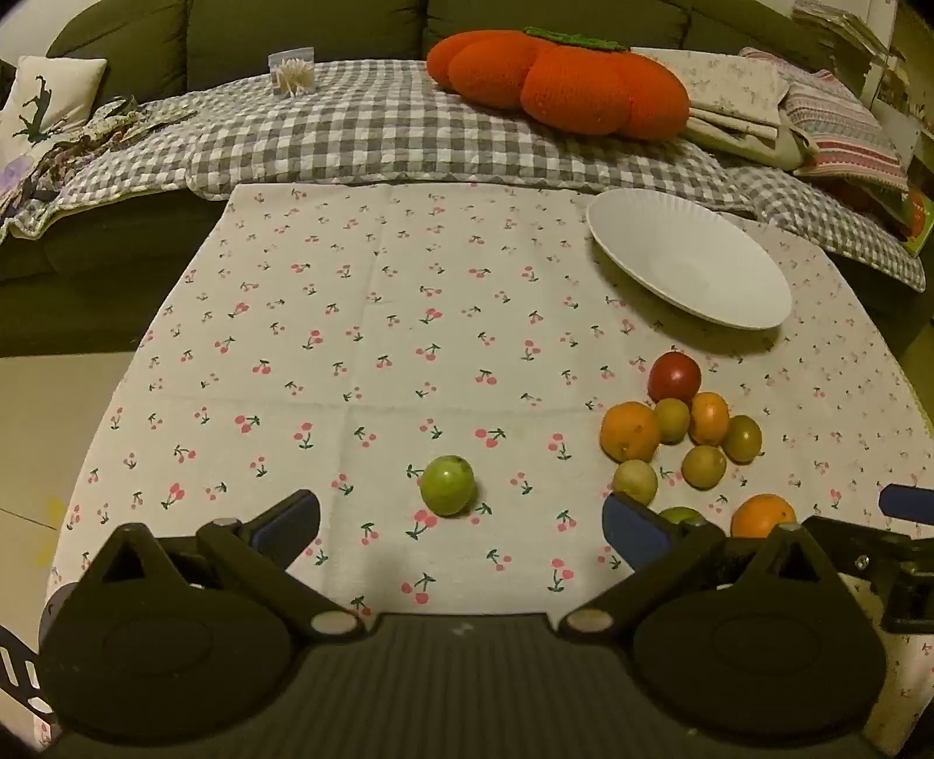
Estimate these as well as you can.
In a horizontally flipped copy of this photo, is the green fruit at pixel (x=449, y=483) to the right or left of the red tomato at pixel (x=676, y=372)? right
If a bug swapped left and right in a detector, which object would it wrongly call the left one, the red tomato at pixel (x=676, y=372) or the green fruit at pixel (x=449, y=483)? the red tomato
